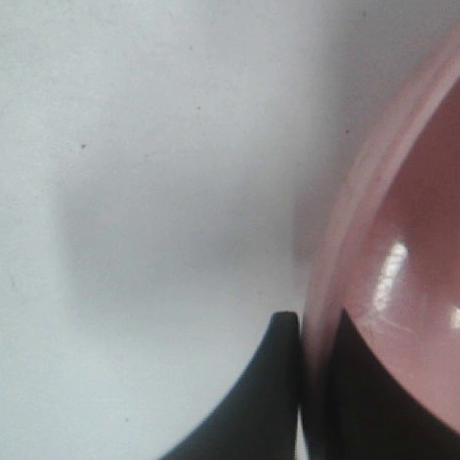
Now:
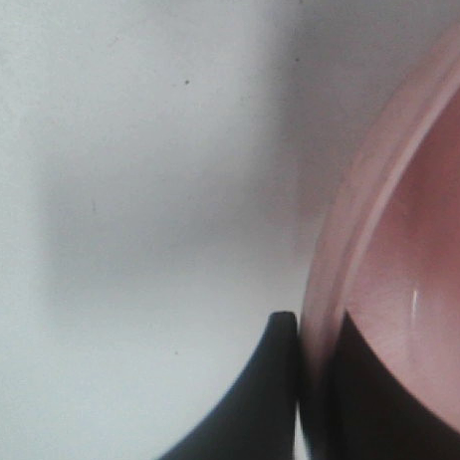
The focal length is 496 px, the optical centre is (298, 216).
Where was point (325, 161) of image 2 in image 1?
[244, 208]
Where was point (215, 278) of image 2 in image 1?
[145, 341]
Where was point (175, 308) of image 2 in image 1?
[107, 376]
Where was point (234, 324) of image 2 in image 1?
[175, 387]
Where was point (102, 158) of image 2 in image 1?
[1, 232]
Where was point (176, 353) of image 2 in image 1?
[117, 422]
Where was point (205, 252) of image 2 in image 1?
[130, 315]
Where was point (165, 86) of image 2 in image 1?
[52, 151]
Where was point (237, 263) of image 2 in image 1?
[167, 324]
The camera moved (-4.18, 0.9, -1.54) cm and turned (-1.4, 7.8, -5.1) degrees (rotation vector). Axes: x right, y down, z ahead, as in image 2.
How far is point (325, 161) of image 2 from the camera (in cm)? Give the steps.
In image 1: (244, 208)
Lens distortion: small
Corrected for the turn = (244, 208) rotated by (1.4, -7.8, 5.1) degrees = (176, 188)
Disparity in x = 176 - 325 = -149 px
Pixels from centre = 176 - 298 = -122 px
Depth = (focal length * move right - pixels from centre * move ahead) / disparity = (496 * (-4.18) - (-122) * (-1.54)) / (-149) = (-2073.28 - 187.88) / (-149) = -2261.16 / (-149) = 15.2 cm
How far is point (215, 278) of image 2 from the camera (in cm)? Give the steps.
In image 1: (145, 341)
Lens distortion: small
Corrected for the turn = (145, 341) rotated by (1.4, -7.8, 5.1) degrees = (58, 317)
Disparity in x = 58 - 215 = -157 px
Pixels from centre = 58 - 298 = -240 px
Depth = (focal length * move right - pixels from centre * move ahead) / disparity = (496 * (-4.18) - (-240) * (-1.54)) / (-157) = (-2073.28 - 369.6) / (-157) = -2442.88 / (-157) = 15.6 cm
